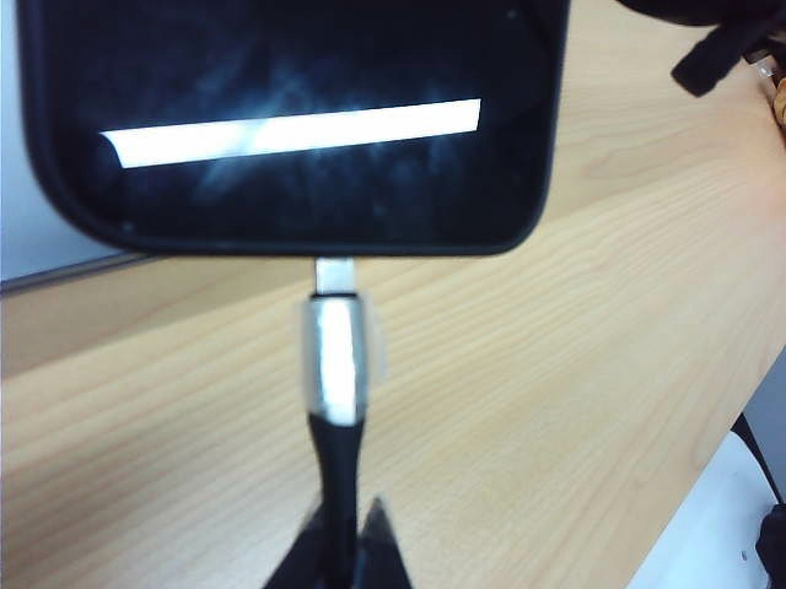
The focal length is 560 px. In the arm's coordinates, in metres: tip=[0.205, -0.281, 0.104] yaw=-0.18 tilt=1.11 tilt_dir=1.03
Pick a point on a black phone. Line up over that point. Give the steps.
Black phone: pixel (350, 128)
Where the gripper would land: (198, 541)
Gap right in the image ≈ -0.026 m, ignoring height (the point only appears right of the landing spot because of the viewpoint)
Gap up in the image ≈ 0.044 m
Image right, in the arm's axes = (cos(yaw), sin(yaw)) = (cos(-0.18), sin(-0.18)) = (0.984, -0.179)
Image up, in the arm's axes = (-sin(yaw), cos(yaw)) = (0.179, 0.984)
Move = gap right · image right + gap up · image up = -0.026 · (0.984, -0.179) + 0.044 · (0.179, 0.984) = (-0.018, 0.048) m
New position = tip + move = (0.205, -0.281) + (-0.018, 0.048) = (0.187, -0.233) m
Distance to move = √((-0.018)² + 0.048²) = 0.051 m
Already lined up (within 0.02 m)? 0.051 ≥ 0.02, so no
